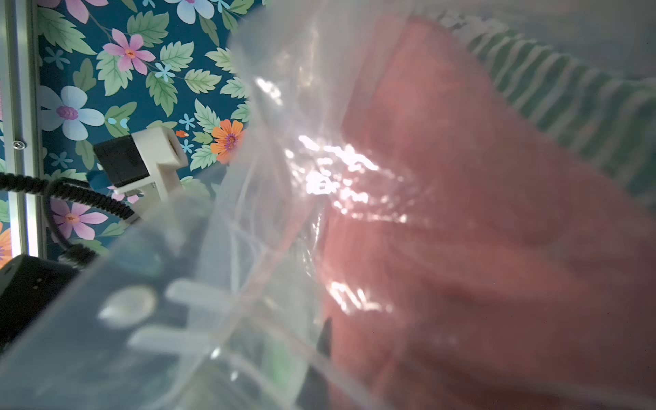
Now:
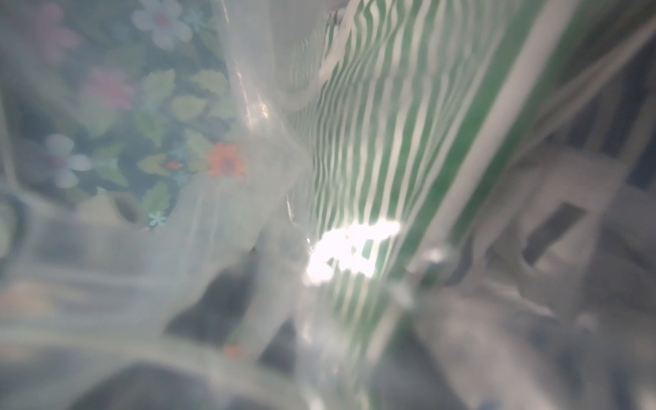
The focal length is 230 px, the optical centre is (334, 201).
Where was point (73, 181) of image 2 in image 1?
[83, 135]
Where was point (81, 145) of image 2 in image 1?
[96, 100]
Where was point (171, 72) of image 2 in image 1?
[190, 45]
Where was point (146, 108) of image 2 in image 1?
[161, 76]
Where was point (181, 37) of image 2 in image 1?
[203, 13]
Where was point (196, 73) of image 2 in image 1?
[213, 51]
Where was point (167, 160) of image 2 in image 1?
[175, 128]
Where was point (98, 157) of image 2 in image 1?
[110, 115]
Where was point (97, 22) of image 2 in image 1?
out of view
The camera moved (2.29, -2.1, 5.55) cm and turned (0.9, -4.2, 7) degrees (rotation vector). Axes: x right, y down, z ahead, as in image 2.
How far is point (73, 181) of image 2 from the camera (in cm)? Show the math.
Match in image 1: (83, 135)
Lens distortion: small
Corrected for the turn = (83, 135) rotated by (-0.9, 4.2, -7) degrees = (113, 171)
Shift in x = 113 - 73 = 40 px
Pixels from centre = 113 - 334 = -221 px
Depth = (focal length * move right - pixels from centre * move ahead) / shift = (230 * 2.29 - (-221) * 5.55) / 40 = (526.7 - (-1226.55)) / 40 = 1753.25 / 40 = 43.8 cm
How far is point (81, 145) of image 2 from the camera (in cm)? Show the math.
Match in image 1: (96, 100)
Lens distortion: small, but non-square pixels can throw off triangulation
Depth by eye ≈ 43.1 cm
